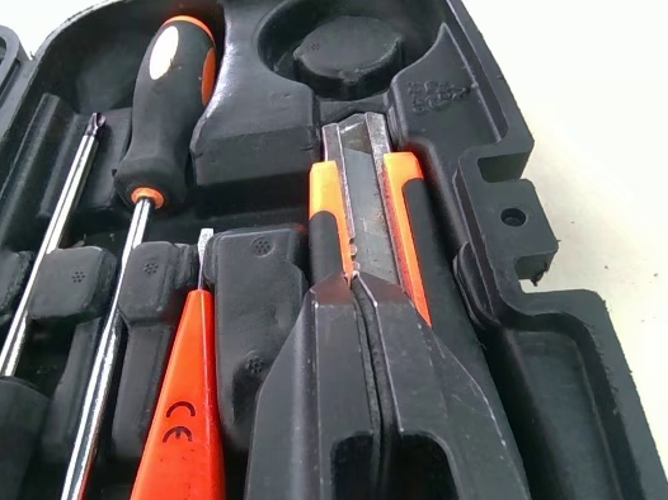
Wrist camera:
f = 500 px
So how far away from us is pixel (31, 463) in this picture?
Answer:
3.7 in
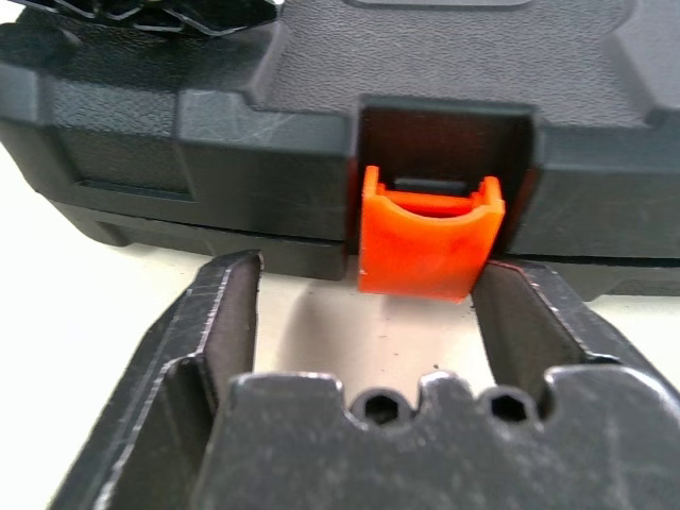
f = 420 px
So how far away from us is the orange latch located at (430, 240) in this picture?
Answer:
3.6 in
